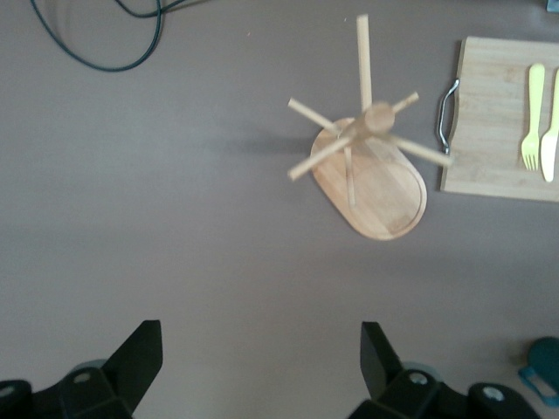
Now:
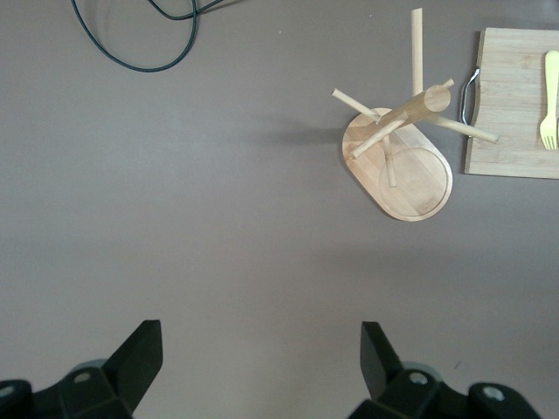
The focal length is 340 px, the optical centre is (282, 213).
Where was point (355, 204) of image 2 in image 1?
[323, 219]
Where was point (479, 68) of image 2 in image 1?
[458, 79]
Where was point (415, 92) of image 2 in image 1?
[363, 109]
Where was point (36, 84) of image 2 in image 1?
out of view
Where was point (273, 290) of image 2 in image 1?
[235, 305]
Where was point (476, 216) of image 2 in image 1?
[451, 236]
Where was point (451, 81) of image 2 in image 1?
[415, 95]
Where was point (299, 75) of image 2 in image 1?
[267, 80]
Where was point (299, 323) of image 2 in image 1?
[261, 340]
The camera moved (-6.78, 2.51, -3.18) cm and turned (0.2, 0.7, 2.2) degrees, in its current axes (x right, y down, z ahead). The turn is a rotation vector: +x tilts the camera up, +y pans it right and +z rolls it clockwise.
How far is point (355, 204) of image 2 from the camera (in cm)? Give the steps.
Match in image 1: (323, 219)
Lens distortion: small
Corrected for the turn = (323, 219) rotated by (-0.2, -0.7, -2.2) degrees = (319, 219)
Parallax in x = 319 - 355 = -36 px
Pixels from centre = 319 - 282 = 37 px
Depth = (focal length * move right - pixels from centre * move ahead) / parallax = (340 * (-6.78) - 37 * (-3.18)) / (-36) = (-2305.2 - (-117.66)) / (-36) = -2187.54 / (-36) = 60.8 cm
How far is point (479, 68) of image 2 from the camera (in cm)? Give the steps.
Match in image 1: (458, 79)
Lens distortion: small
Corrected for the turn = (458, 79) rotated by (-0.2, -0.7, -2.2) degrees = (447, 75)
Parallax in x = 447 - 479 = -32 px
Pixels from centre = 447 - 282 = 165 px
Depth = (focal length * move right - pixels from centre * move ahead) / parallax = (340 * (-6.78) - 165 * (-3.18)) / (-32) = (-2305.2 - (-524.7)) / (-32) = -1780.5 / (-32) = 55.6 cm
